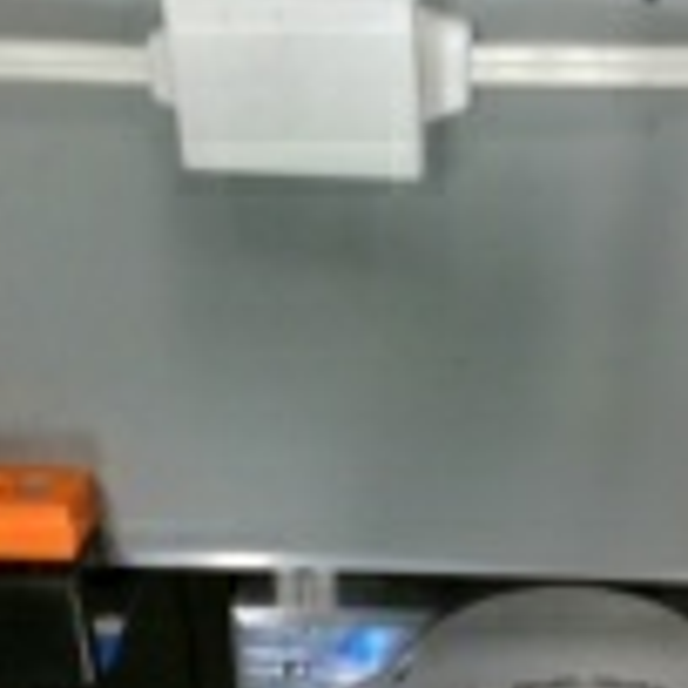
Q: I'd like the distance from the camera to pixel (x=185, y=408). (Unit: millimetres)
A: ~231 millimetres
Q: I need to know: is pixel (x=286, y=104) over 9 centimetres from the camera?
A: yes
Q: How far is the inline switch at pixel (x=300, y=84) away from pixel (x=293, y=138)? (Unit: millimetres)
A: ~9 millimetres
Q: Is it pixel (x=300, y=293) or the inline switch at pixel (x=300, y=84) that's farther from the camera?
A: pixel (x=300, y=293)
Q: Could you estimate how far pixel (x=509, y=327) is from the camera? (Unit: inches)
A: ~8.5 inches
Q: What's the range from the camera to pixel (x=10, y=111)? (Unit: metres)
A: ~0.208 metres
